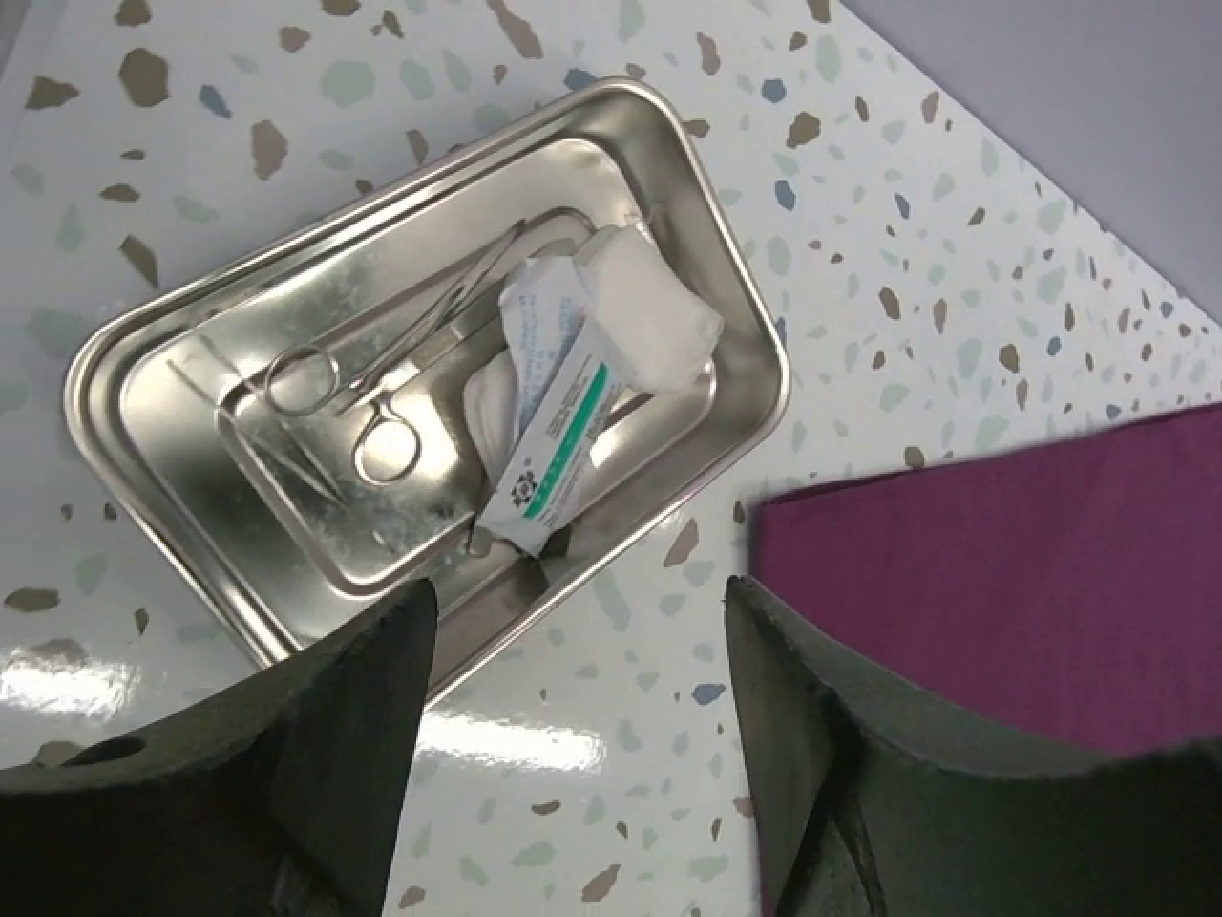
foreground pick, the fabric at <1037, 583> vs the shallow steel tray at <287, 564> ... The shallow steel tray
the shallow steel tray at <287, 564> longest visible dimension ... 0.240 m
the shallow steel tray at <287, 564> physical width ... 0.156 m
